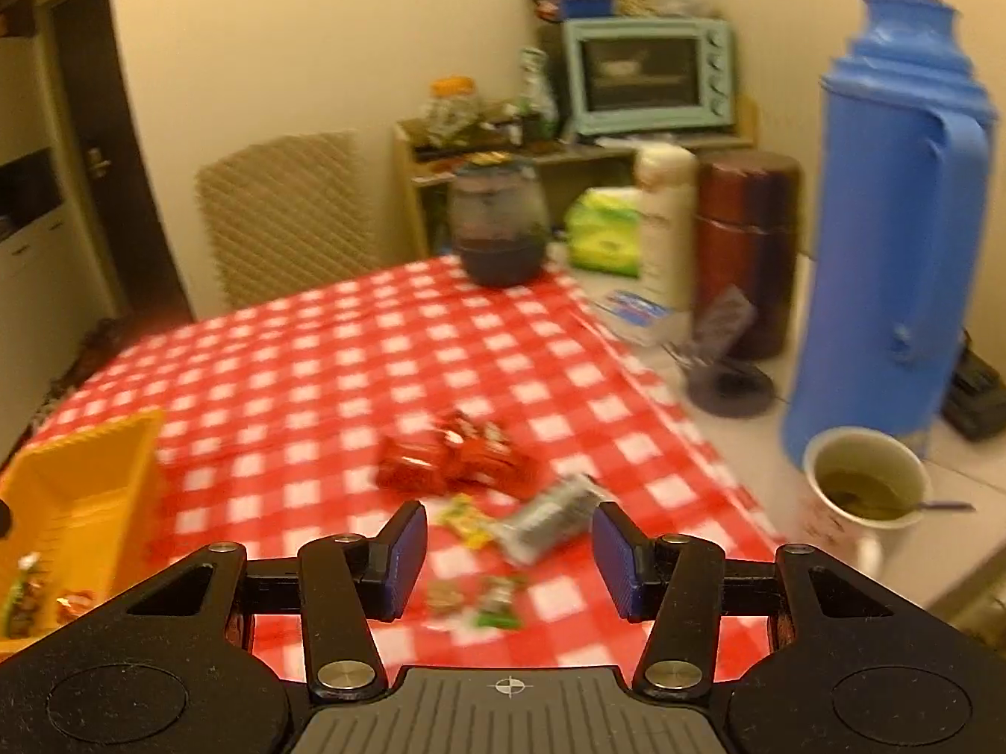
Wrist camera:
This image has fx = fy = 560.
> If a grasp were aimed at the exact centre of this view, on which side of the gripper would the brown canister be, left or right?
right
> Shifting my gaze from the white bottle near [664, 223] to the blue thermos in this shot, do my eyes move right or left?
right
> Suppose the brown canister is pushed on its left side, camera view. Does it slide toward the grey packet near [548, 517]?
no
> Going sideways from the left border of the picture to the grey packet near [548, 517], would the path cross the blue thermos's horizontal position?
no
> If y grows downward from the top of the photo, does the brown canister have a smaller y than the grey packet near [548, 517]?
yes
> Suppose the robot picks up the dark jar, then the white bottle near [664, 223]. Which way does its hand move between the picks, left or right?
right
